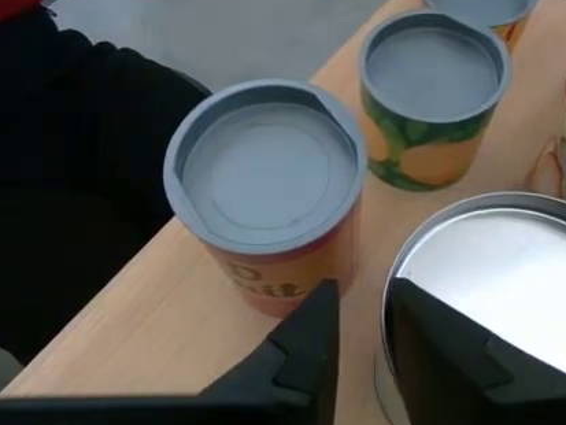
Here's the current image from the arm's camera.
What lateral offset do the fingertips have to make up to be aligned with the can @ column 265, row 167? Left 3.0 centimeters.
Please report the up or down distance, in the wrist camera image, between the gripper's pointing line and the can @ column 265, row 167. Up 2.4 centimeters.
